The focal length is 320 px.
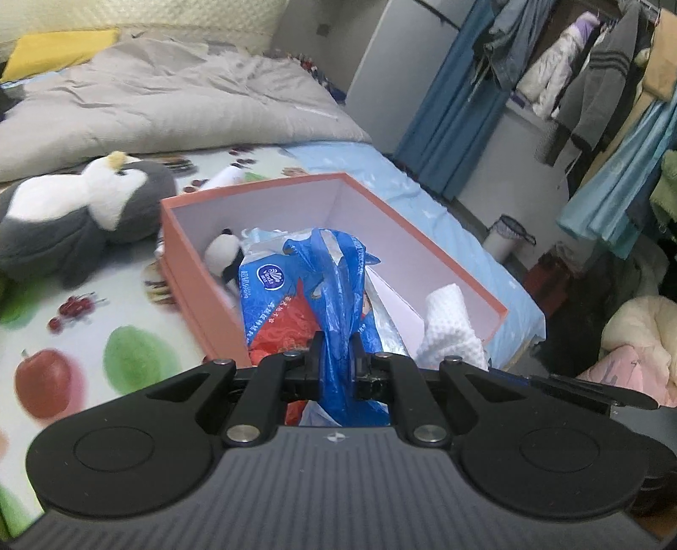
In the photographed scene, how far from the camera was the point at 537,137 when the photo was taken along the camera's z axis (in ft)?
5.83

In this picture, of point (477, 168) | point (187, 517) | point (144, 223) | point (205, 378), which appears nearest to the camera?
point (187, 517)

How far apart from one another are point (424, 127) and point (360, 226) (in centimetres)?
215.8

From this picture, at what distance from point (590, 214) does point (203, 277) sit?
129.5 centimetres

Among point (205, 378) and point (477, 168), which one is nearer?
point (205, 378)

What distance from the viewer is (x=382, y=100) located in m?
2.01

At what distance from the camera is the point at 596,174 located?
0.86m

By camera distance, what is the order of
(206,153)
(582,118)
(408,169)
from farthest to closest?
(408,169), (582,118), (206,153)

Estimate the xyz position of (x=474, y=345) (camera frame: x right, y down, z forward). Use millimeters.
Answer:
(83, 48, 176)

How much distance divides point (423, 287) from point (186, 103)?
63.3cm

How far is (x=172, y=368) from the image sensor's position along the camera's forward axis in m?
0.30

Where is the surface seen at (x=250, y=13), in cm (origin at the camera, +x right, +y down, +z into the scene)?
(-52.6, -152.0, 140.1)

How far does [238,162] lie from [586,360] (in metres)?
1.62

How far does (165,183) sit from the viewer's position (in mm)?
389

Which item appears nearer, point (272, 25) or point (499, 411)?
point (499, 411)

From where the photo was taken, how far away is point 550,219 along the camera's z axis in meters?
1.85

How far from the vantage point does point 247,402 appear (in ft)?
0.23

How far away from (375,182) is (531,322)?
548 millimetres

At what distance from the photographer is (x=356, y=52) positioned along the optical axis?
5.537ft

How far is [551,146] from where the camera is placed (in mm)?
1273

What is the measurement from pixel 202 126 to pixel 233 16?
143.4 centimetres

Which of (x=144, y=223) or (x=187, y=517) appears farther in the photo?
(x=144, y=223)

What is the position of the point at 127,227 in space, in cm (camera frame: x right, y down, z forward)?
(-27.2, -5.0, 34.4)
